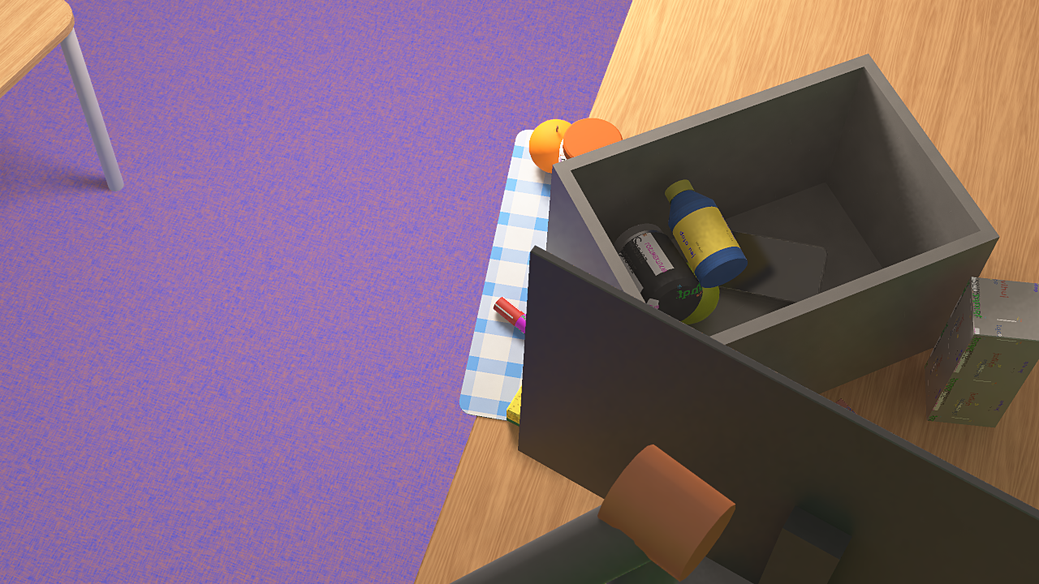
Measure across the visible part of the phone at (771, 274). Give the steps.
Real span ≈ 6.8 cm
Opposite edges: (767, 297), (779, 238)
Span in pixels = √((779 − 767)² + (297 − 238)²) = 60 px
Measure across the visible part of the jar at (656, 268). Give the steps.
Real span ≈ 11.5 cm
Opposite edges: (630, 228), (688, 316)
Span in pixels = √((688 − 630)² + (316 − 228)²) = 105 px
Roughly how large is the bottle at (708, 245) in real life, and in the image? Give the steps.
Real span ≈ 12.2 cm
Opposite edges: (674, 182), (728, 281)
Span in pixels = √((728 − 674)² + (281 − 182)²) = 113 px
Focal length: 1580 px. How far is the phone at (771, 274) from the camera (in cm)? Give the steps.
Distance = focal length × real span ÷ span in pixels = 1580 × 6.8 ÷ 60 = 179.1 cm
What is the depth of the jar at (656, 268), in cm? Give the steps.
Distance = focal length × real span ÷ span in pixels = 1580 × 11.5 ÷ 105 = 173.0 cm
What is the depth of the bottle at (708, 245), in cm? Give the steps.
Distance = focal length × real span ÷ span in pixels = 1580 × 12.2 ÷ 113 = 170.6 cm
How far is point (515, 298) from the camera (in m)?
1.81
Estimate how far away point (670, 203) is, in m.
1.78
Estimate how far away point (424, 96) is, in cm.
298.9
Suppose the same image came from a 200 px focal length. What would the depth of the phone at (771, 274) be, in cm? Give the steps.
Distance = focal length × real span ÷ span in pixels = 200 × 6.8 ÷ 60 = 22.7 cm
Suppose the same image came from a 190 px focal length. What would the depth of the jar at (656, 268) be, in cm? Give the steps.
Distance = focal length × real span ÷ span in pixels = 190 × 11.5 ÷ 105 = 20.8 cm
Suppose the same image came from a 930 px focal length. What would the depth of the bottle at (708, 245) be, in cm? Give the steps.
Distance = focal length × real span ÷ span in pixels = 930 × 12.2 ÷ 113 = 100.4 cm
